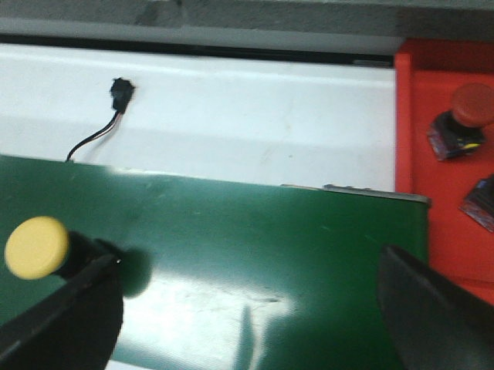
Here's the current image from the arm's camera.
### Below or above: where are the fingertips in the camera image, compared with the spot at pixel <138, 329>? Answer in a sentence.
The fingertips appear above the spot at pixel <138, 329> in the camera image.

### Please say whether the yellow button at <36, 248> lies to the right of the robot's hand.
no

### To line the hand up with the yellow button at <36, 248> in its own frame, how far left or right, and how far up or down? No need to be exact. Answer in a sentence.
Aligning the claw with the yellow button at <36, 248> in the tool frame takes 0.12 meters to the left and 0.04 meters down.

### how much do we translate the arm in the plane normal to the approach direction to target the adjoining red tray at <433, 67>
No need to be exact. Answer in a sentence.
Jog 0.19 meters to the right and 0.04 meters up.

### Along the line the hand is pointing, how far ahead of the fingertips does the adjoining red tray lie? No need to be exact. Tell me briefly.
About 0.31 meters along the axis.

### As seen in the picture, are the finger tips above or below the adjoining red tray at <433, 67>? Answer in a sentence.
The finger tips appear below the adjoining red tray at <433, 67> in the picture.

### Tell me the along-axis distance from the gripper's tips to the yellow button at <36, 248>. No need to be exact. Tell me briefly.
Around 0.08 meters forward.

